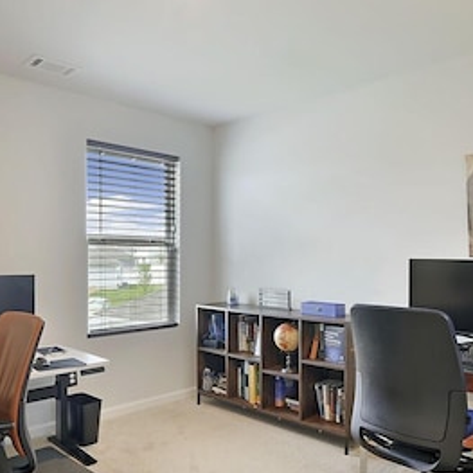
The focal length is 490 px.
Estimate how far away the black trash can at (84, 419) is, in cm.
331.4
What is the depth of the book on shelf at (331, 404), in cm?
345.9
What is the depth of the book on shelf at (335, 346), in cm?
342.8
